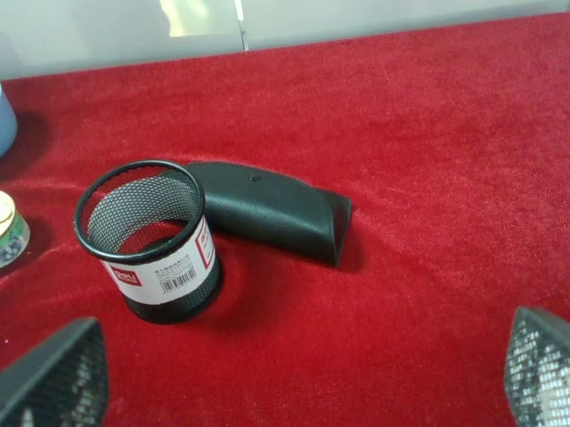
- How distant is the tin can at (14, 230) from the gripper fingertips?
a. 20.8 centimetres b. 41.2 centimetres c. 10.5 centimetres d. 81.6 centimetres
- b
